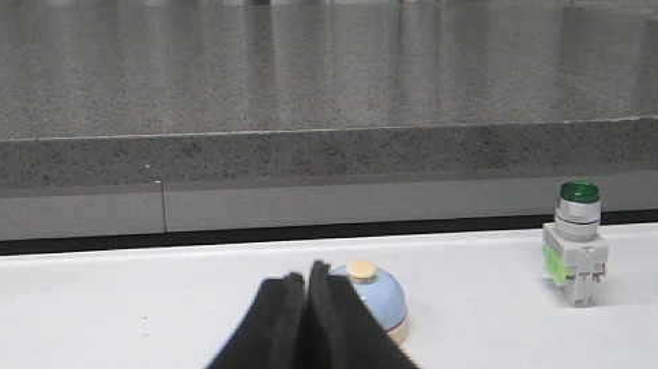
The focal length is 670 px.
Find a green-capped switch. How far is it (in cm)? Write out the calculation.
Position in the image: (576, 259)
Endpoints: (565, 183), (584, 304)
Span in the image = √((584 − 565)² + (304 − 183)²) = 122 px
Actual span ≈ 8.5 cm
Depth = focal length × actual span / span in the image = 670 × 8.5 / 122 = 46.7 cm
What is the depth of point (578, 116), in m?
0.534
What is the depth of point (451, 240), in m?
0.549
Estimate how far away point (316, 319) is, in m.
0.103
